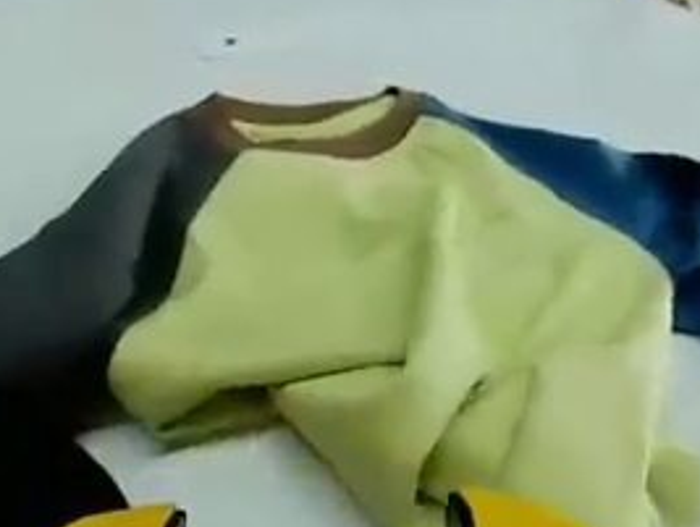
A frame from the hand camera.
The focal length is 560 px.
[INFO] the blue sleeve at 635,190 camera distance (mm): 335
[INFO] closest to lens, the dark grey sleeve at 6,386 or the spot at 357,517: dark grey sleeve at 6,386
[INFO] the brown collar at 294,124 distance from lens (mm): 319
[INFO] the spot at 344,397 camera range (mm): 162
